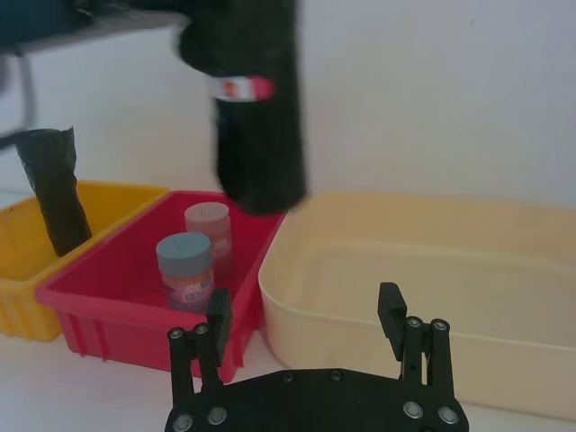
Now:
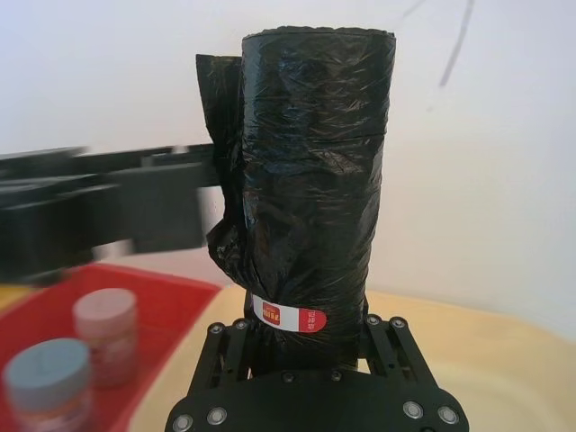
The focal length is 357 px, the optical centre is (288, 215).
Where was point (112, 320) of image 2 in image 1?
[216, 223]
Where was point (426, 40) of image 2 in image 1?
out of view
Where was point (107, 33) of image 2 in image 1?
out of view
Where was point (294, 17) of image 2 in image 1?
out of view
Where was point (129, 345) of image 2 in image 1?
[229, 243]
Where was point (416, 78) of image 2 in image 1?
out of view
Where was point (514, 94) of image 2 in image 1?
out of view
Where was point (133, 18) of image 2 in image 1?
out of view
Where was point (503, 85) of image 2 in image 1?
out of view
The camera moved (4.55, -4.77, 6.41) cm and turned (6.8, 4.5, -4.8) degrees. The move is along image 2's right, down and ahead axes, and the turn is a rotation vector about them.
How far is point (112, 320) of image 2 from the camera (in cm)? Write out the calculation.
Match in image 1: (216, 223)
Lens distortion: small
Without the rotation = (216, 223) rotated by (-6.8, -4.5, 4.8) degrees = (183, 259)
Parallax in x = 183 - 112 = 71 px
Pixels from centre = 183 - 288 = -105 px
Depth = (focal length * move right - pixels from centre * move ahead) / parallax = (357 * 4.55 - (-105) * 6.41) / 71 = (1624.35 - (-673.05)) / 71 = 2297.4 / 71 = 32.4 cm
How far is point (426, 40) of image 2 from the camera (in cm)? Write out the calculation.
Match in image 1: out of view, so can't triangulate
Depth by eye ≈ 37.0 cm
